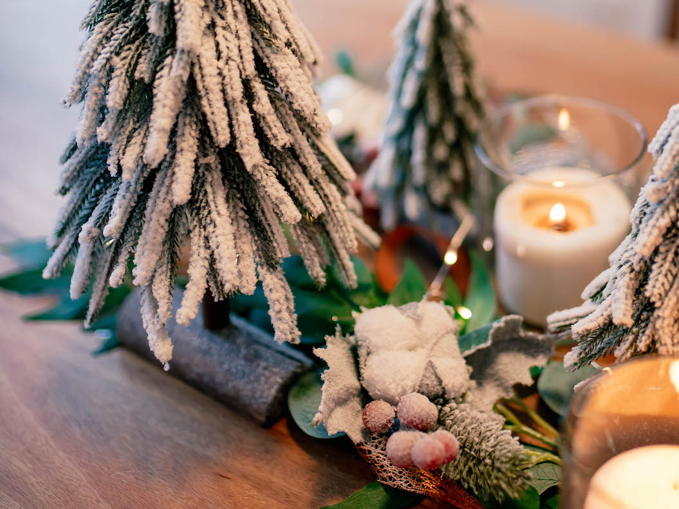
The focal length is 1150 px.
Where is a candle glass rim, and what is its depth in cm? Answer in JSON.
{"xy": [570, 100], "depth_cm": 65.5}
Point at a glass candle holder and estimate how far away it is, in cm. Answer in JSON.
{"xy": [556, 196], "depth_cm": 60.9}
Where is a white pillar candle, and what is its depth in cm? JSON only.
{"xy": [557, 243], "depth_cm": 58.2}
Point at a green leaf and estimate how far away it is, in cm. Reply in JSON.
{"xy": [373, 500], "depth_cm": 51.3}
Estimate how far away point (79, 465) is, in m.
0.534
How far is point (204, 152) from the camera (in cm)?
50.9
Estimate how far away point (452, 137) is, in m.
0.654
